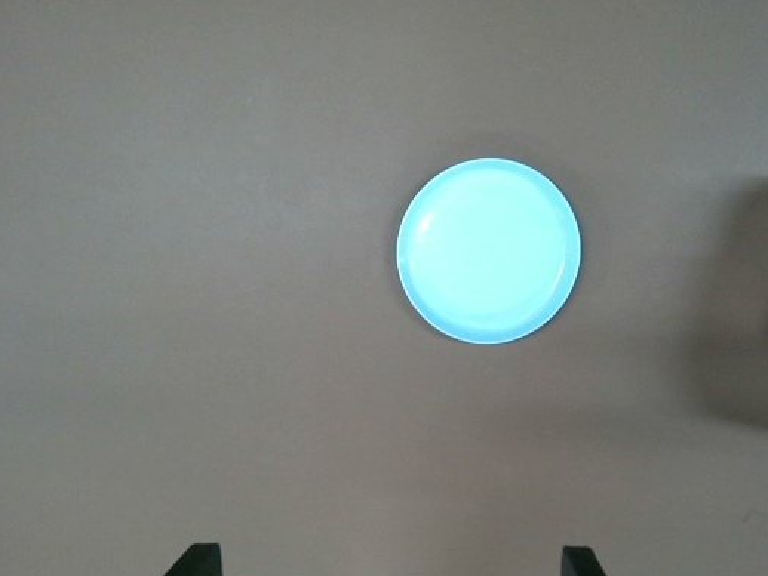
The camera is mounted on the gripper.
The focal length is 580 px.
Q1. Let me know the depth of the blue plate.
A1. approx. 0.591 meters

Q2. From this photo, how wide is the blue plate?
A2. approx. 0.185 meters

